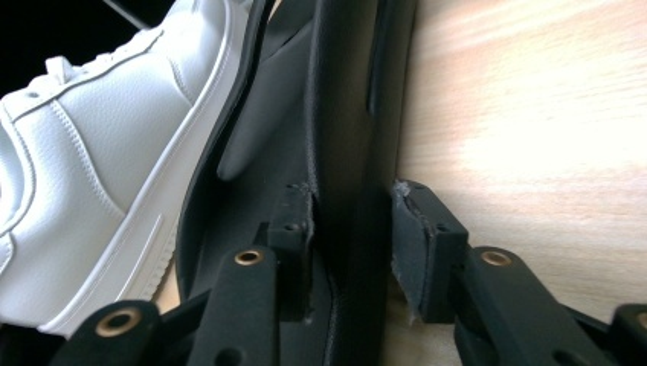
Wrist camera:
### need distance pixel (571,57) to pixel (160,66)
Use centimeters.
I get 22 cm.

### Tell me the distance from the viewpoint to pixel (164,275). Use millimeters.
Looks like 207 mm.

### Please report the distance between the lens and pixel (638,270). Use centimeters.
8 cm.

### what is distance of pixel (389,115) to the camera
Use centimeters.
Maybe 11 cm.

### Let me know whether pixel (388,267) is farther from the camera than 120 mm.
No

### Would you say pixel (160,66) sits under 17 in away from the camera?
Yes

